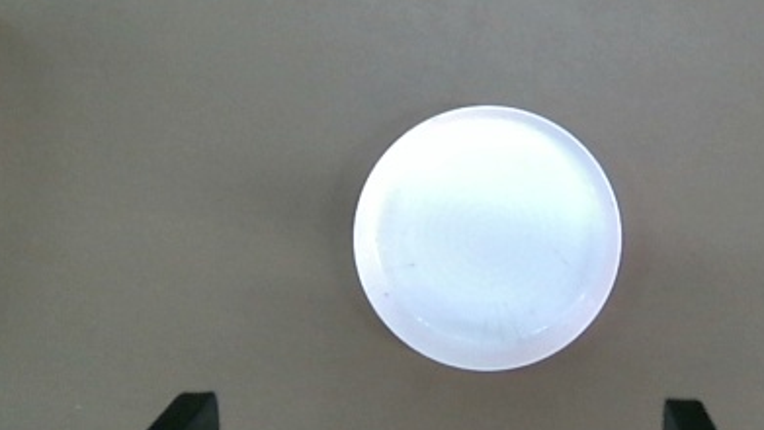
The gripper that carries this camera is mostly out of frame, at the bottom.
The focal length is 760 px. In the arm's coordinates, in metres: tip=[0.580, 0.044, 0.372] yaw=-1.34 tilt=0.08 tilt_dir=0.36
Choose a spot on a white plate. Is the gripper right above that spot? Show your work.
White plate: at (485, 225)
Where the gripper would land: (482, 206)
Offset right in the picture: about 0.001 m
Offset up in the picture: about -0.013 m
Picture right, in the arm's axes = (cos(yaw), sin(yaw)) = (cos(-1.34), sin(-1.34)) = (0.229, -0.973)
Picture up, in the arm's axes = (-sin(yaw), cos(yaw)) = (0.973, 0.229)
Move = offset right * picture right + offset up * picture up = 0.001 * (0.229, -0.973) + (-0.013) * (0.973, 0.229) = (-0.012, -0.004) m
Goal = tip + move = (0.580, 0.044) + (-0.012, -0.004) = (0.568, 0.040) m
Length of the move = sqrt((-0.012)^2 + (-0.004)^2) = 0.013 m
Lined up (within 0.02 m)? 0.013 < 0.02, so yes
